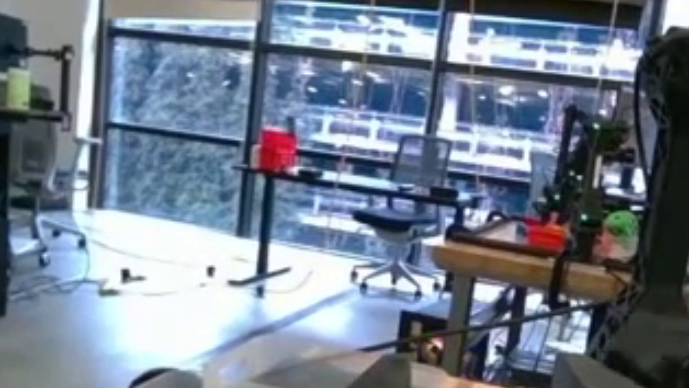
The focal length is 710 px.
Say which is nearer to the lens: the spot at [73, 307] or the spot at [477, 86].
That's the spot at [73, 307].
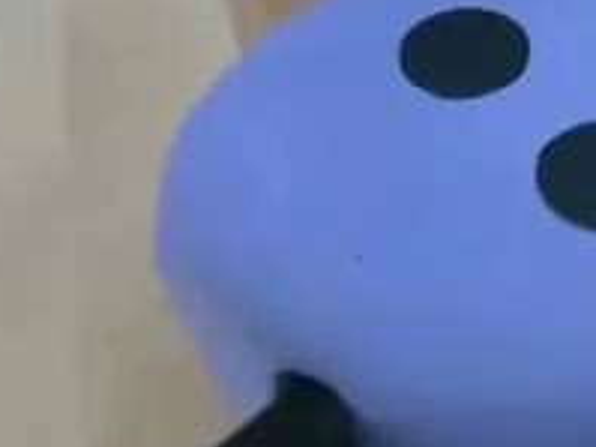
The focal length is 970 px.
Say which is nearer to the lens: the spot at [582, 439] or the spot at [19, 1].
That's the spot at [582, 439].
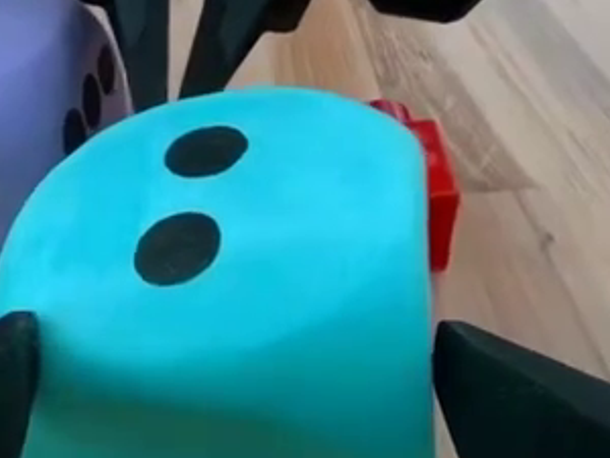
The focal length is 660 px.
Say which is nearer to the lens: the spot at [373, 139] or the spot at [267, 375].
That's the spot at [267, 375].
